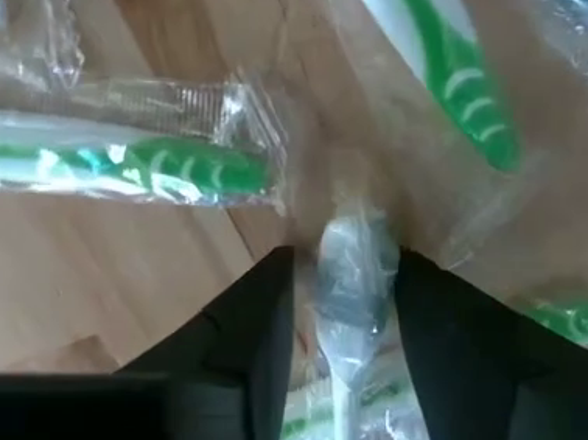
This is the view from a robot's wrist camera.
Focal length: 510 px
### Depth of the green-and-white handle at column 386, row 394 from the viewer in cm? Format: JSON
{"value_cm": 10.6}

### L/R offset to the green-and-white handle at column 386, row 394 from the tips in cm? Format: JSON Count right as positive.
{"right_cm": 0.8}

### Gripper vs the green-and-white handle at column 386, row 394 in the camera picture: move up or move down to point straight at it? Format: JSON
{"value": "down"}

